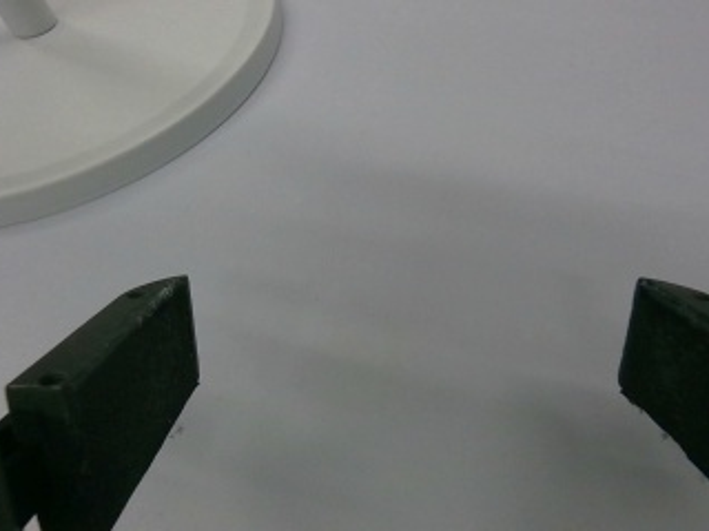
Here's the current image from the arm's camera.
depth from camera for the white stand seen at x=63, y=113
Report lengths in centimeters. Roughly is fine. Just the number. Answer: 17
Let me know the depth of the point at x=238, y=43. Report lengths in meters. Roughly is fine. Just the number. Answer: 0.18
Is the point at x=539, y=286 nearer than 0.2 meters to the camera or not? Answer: Yes.
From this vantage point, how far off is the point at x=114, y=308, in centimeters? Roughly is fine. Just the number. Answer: 8
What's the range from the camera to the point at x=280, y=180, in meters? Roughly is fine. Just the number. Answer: 0.15
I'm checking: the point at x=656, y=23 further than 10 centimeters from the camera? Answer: Yes.
